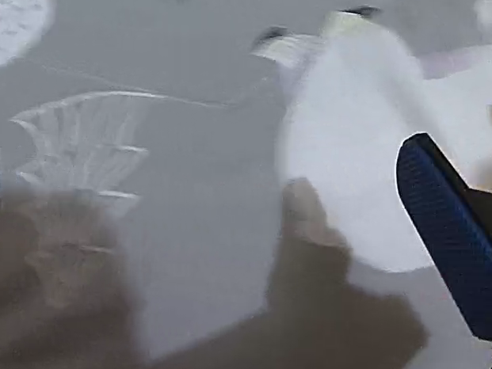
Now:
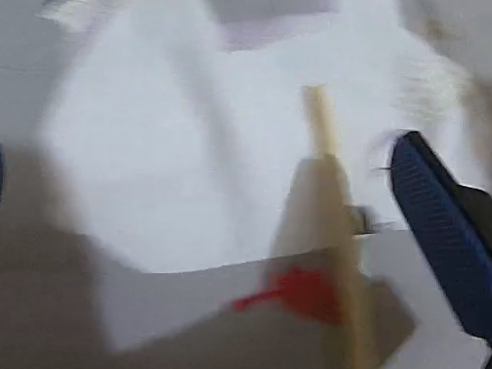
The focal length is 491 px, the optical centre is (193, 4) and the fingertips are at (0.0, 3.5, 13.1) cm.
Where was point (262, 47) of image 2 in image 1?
[451, 75]
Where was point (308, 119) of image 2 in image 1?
out of view
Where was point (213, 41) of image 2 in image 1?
[412, 72]
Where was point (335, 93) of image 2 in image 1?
out of view
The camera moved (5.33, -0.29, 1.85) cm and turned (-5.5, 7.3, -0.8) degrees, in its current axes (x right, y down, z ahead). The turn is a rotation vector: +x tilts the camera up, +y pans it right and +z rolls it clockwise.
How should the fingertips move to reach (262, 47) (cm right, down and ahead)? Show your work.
In image 1: (451, 75)
Lens distortion: too large to triangulate
Depth ≈ 16.3 cm
Right of the camera = (x − centre x) × depth / focal length = (262 − 193) × 16.3 / 491 = 2.3 cm
Down from the camera = (y − centre y) × depth / focal length = (47 − 4) × 16.3 / 491 = 1.4 cm
From the fingertips = (right, down, depth) − fingertips = (2.3, 1.4, 16.3) − (0.0, 3.5, 13.1) = (2.3, -2.1, 3.2) cm
Would closing now pinch that exact spot? no
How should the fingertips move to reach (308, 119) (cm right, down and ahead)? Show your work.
In image 1: out of view, so can't triangulate
Depth ≈ 14.5 cm
Right of the camera = (x − centre x) × depth / focal length = (308 − 193) × 14.5 / 491 = 3.4 cm
Down from the camera = (y − centre y) × depth / focal length = (119 − 4) × 14.5 / 491 = 3.4 cm
From the fingertips = (right, down, depth) − fingertips = (3.4, 3.4, 14.5) − (0.0, 3.5, 13.1) = (3.4, -0.1, 1.4) cm
Would closing now pinch that exact spot? maybe
